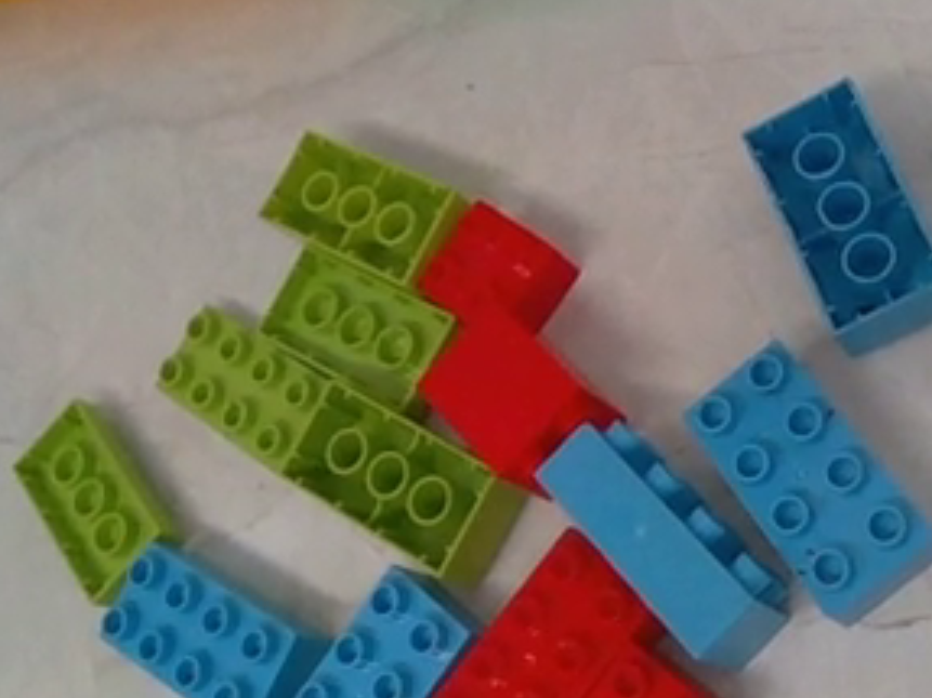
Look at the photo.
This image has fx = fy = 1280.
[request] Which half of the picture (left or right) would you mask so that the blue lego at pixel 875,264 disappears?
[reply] right
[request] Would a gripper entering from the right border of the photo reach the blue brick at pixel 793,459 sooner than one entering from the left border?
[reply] yes
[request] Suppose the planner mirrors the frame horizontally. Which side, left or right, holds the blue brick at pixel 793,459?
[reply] left
